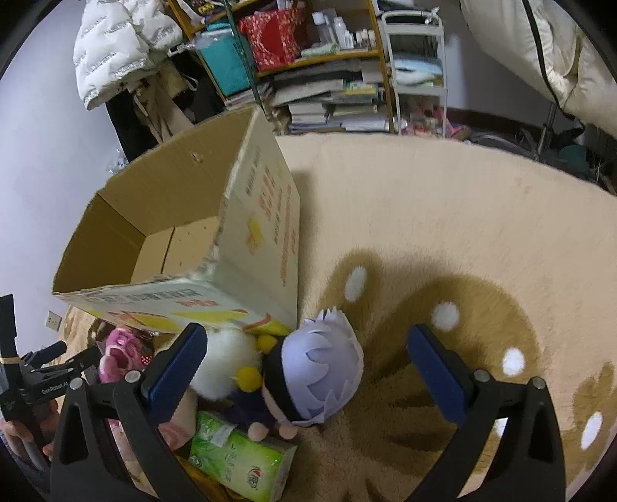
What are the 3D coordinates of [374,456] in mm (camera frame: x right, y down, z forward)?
(46, 136, 115)

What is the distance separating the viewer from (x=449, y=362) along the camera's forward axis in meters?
0.07

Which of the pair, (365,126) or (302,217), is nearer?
(302,217)

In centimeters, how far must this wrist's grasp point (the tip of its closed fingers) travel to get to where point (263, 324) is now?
3.3

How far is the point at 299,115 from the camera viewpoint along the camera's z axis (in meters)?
0.87

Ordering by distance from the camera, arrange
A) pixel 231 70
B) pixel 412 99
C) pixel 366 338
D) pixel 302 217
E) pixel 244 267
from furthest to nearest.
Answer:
1. pixel 412 99
2. pixel 231 70
3. pixel 302 217
4. pixel 366 338
5. pixel 244 267

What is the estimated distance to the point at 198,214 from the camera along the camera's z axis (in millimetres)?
262

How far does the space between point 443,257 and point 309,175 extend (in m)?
0.18

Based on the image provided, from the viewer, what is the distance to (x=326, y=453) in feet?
0.41

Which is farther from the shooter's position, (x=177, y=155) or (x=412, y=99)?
(x=412, y=99)

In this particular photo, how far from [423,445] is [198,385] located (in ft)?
0.53

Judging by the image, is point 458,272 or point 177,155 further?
point 177,155

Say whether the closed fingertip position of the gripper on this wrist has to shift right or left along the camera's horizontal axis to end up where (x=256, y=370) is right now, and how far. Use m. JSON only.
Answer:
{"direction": "left", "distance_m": 0.033}

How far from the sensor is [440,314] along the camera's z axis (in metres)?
0.15

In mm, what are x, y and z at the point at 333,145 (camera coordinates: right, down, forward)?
(36, -151, 297)

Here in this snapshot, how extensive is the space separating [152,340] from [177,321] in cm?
11.2

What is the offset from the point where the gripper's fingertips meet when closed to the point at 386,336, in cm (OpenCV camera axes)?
(5.6, 2.1, 2.9)

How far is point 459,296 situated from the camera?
0.506ft

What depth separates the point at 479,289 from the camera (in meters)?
0.15

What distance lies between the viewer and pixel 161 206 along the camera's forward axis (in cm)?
24.4

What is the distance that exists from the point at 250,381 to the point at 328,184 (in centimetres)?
20.9

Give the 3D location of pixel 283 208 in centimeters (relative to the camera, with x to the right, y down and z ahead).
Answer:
(-1.9, -3.8, 18.4)

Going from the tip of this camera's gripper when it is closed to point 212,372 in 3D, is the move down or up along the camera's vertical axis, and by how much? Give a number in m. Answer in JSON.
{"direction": "down", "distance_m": 0.039}

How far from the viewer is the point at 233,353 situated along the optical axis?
14.0 centimetres

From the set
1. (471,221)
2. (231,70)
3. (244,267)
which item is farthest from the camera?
(231,70)

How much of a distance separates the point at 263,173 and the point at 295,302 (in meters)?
0.10

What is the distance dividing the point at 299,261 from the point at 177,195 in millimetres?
156
